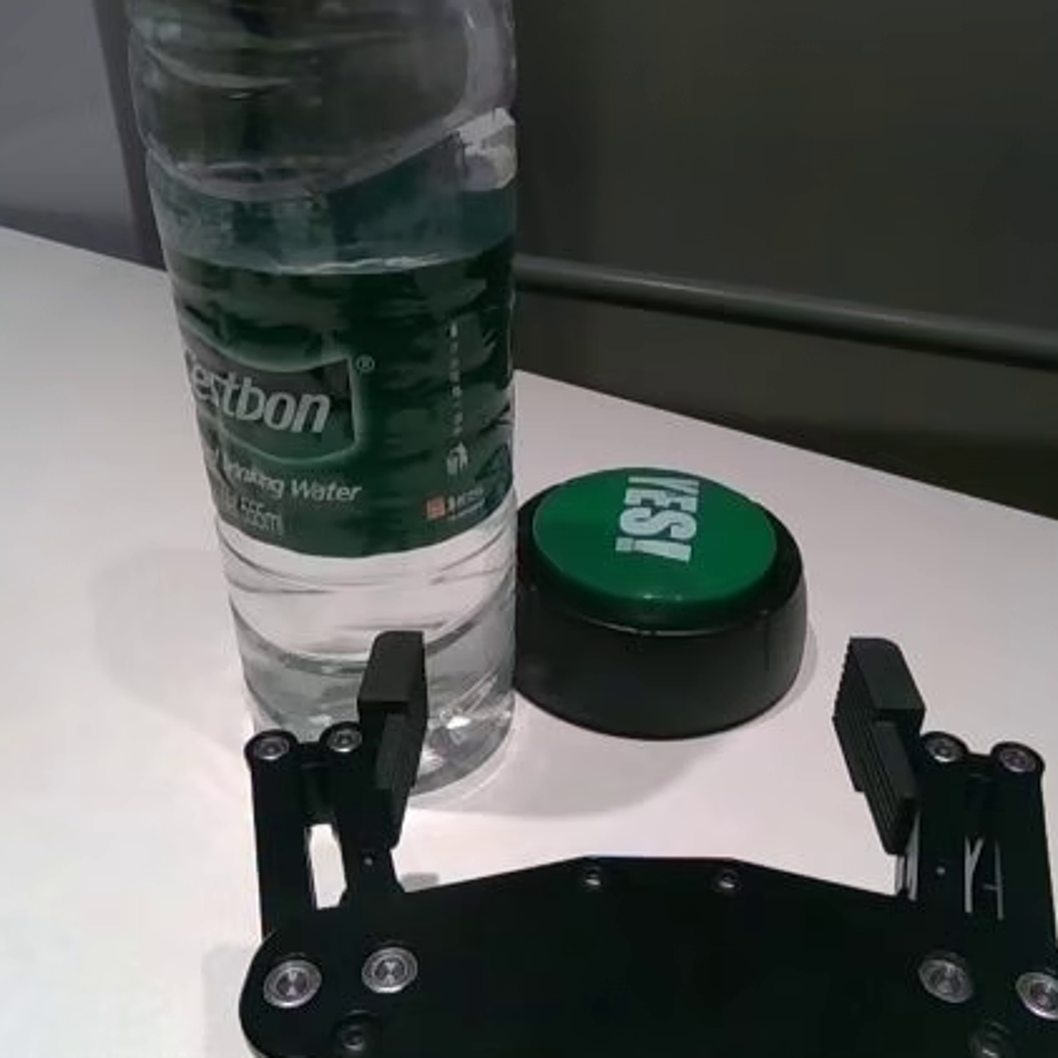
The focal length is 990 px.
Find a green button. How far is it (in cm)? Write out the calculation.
Pixel: (659, 549)
Edges: (541, 549), (775, 549)
Size in pixels = 775 - 541 = 234 px
True size ≈ 6.1 cm
Distance = focal length · true size / size in pixels = 990 · 6.1 / 234 = 25.8 cm
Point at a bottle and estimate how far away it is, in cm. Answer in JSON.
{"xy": [320, 66], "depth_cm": 14.4}
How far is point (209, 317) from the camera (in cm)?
16.7
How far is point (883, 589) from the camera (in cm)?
30.7
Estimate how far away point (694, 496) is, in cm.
27.6
